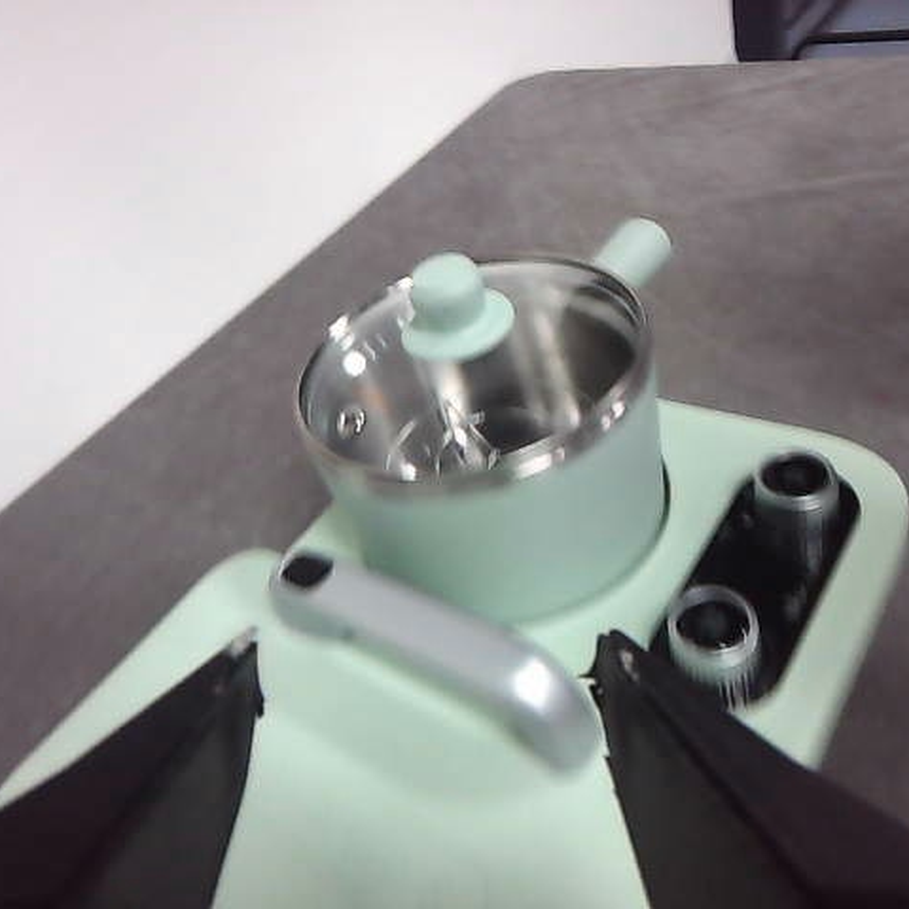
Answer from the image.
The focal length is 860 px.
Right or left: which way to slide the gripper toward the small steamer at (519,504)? right
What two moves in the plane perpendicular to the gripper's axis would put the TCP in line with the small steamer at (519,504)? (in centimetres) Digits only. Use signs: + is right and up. 3.4, -6.1
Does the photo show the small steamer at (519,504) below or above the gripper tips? above
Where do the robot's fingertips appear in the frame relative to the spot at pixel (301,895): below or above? above
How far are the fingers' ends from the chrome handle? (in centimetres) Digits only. 17.4
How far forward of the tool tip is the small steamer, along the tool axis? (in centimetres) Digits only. 19.5
